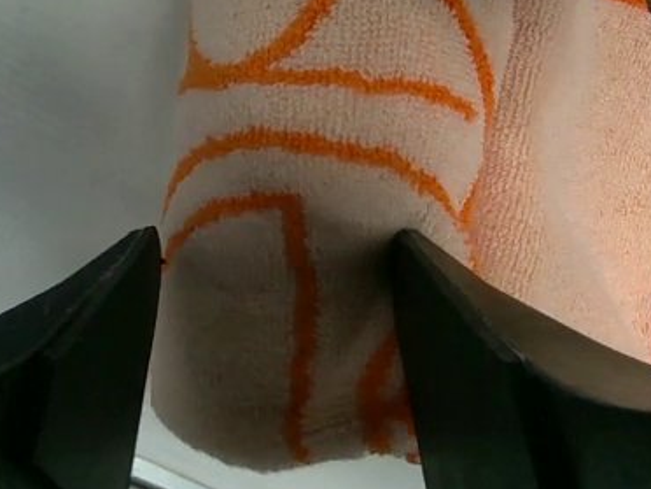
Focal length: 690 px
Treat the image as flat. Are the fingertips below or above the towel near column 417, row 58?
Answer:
below
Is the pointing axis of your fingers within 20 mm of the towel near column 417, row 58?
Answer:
no
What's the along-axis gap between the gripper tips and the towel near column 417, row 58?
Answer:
2.4 cm
